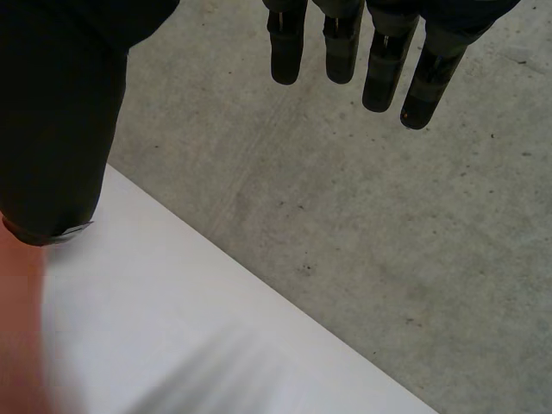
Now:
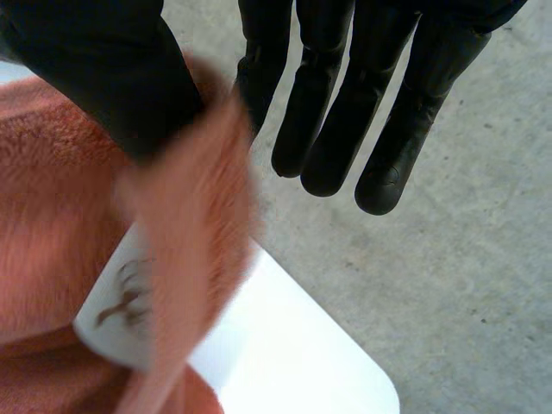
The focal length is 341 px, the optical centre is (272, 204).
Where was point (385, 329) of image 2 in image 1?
[466, 389]
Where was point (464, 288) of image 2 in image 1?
[546, 328]
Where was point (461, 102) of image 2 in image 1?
[492, 135]
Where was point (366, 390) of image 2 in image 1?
out of view
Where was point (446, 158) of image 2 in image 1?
[491, 191]
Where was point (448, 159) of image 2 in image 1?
[494, 193]
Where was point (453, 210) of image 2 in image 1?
[511, 245]
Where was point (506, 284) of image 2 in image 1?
out of view
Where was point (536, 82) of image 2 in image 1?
out of view
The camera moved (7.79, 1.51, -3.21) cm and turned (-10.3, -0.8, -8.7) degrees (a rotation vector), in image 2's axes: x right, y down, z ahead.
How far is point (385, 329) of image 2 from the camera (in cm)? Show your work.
Match in image 1: (466, 389)
Lens distortion: small
Without the rotation = (466, 389) rotated by (10.3, 0.8, 8.7) degrees = (433, 342)
Parallax in x = 433 - 385 = 48 px
Pixels from centre = 433 - 272 = 161 px
Depth = (focal length · move right - pixels from centre · move ahead) / parallax = (341 · 7.79 - 161 · (-3.21)) / 48 = (2656.39 - (-516.81)) / 48 = 3173.2 / 48 = 66.1 cm
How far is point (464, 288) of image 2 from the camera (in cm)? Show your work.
Match in image 1: (546, 328)
Lens distortion: small
Without the rotation = (546, 328) rotated by (10.3, 0.8, 8.7) degrees = (522, 301)
Parallax in x = 522 - 464 = 58 px
Pixels from centre = 522 - 272 = 250 px
Depth = (focal length · move right - pixels from centre · move ahead) / parallax = (341 · 7.79 - 250 · (-3.21)) / 58 = (2656.39 - (-802.5)) / 58 = 3458.89 / 58 = 59.6 cm
